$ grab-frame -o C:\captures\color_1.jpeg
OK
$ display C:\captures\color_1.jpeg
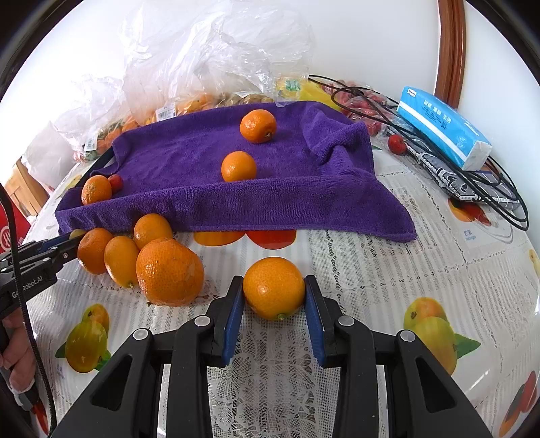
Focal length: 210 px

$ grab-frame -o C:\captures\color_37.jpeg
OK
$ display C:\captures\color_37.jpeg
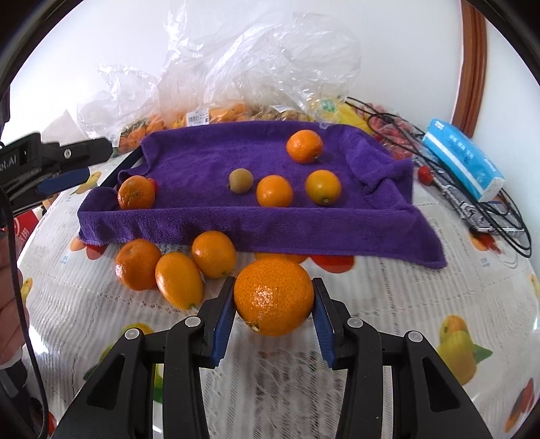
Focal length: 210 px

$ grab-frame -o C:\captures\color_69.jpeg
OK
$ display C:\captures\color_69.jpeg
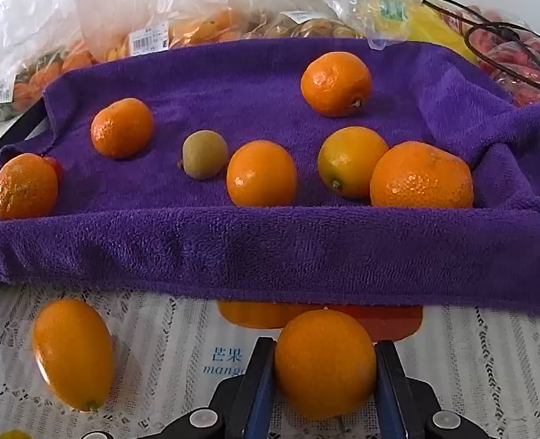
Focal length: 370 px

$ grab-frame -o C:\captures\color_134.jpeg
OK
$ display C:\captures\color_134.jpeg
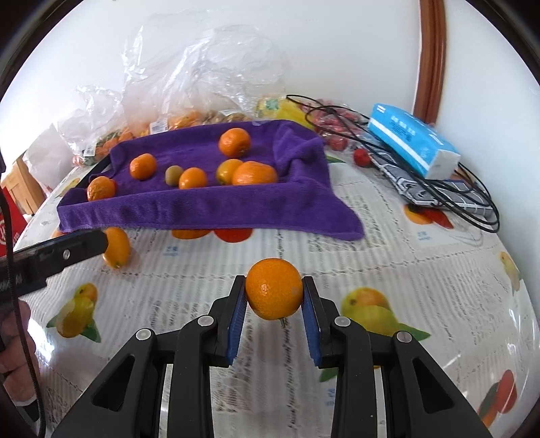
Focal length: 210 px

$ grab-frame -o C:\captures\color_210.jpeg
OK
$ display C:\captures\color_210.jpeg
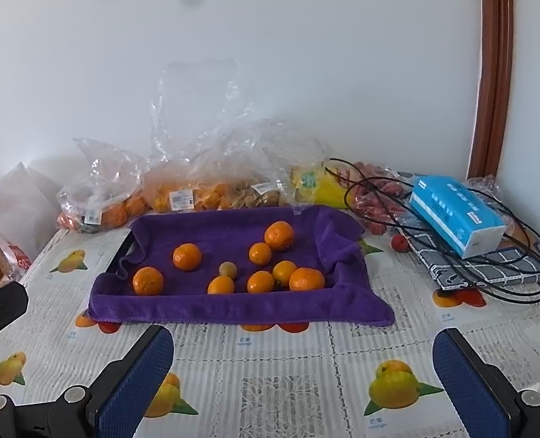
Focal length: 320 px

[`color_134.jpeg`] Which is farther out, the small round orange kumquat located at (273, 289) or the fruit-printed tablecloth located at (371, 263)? The fruit-printed tablecloth
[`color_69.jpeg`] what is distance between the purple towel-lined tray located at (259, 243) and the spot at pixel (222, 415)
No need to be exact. 6cm
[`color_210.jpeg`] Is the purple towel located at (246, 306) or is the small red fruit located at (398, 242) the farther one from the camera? The small red fruit
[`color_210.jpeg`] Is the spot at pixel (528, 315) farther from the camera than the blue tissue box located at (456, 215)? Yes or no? No
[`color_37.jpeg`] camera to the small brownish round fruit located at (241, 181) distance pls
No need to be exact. 20cm
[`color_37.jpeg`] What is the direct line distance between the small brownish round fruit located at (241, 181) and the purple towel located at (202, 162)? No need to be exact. 10cm
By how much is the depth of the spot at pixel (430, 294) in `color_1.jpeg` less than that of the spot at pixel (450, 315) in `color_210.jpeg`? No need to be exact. 21cm
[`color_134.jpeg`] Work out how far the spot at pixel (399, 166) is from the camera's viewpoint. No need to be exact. 25cm
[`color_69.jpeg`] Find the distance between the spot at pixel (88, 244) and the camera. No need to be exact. 13cm
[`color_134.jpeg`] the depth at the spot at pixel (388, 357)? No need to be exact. 6cm
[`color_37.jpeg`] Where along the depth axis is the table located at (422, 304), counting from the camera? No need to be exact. 13cm
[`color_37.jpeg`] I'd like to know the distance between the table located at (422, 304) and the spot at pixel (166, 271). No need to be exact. 19cm
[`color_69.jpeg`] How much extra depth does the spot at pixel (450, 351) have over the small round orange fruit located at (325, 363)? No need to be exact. 2cm
